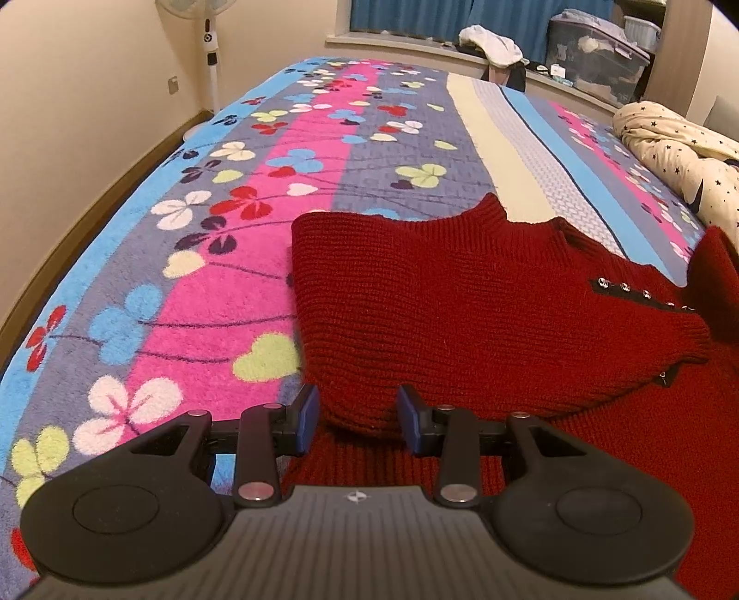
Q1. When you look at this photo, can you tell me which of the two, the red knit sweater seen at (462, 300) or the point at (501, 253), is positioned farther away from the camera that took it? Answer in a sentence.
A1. The point at (501, 253) sits farther back.

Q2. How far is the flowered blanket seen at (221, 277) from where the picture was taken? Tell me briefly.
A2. 26.6 cm or so.

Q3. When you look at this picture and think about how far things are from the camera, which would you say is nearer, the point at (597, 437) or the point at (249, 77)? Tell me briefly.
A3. Should be the point at (597, 437).

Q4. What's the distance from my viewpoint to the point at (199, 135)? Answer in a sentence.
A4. That's 48.0 cm.

